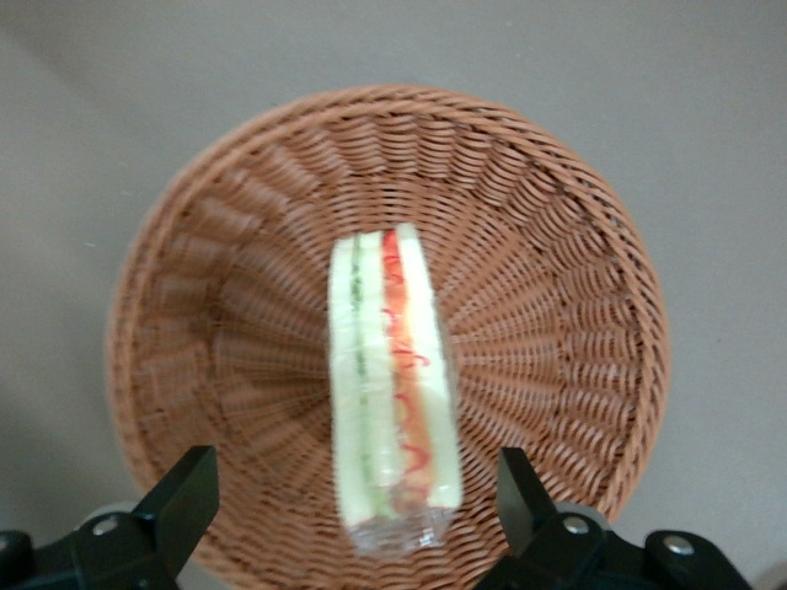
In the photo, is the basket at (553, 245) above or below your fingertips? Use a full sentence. The basket at (553, 245) appears above the fingertips in the photo.
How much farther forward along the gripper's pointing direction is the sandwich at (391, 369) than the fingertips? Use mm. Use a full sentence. The along-axis distance from the fingertips to the sandwich at (391, 369) works out to 40 mm.
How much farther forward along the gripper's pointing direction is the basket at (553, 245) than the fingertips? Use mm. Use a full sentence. The along-axis distance from the fingertips to the basket at (553, 245) works out to 124 mm.
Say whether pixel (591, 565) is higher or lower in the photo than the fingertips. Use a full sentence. In the photo, pixel (591, 565) appears lower than the fingertips.
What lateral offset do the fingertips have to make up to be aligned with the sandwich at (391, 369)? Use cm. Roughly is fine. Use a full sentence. Measured sideways from the fingers, the position of the sandwich at (391, 369) is 1 cm to the right.
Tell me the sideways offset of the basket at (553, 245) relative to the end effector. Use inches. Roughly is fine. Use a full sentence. Lining my fingers up with the basket at (553, 245) takes a sideways move of 4 in to the right.
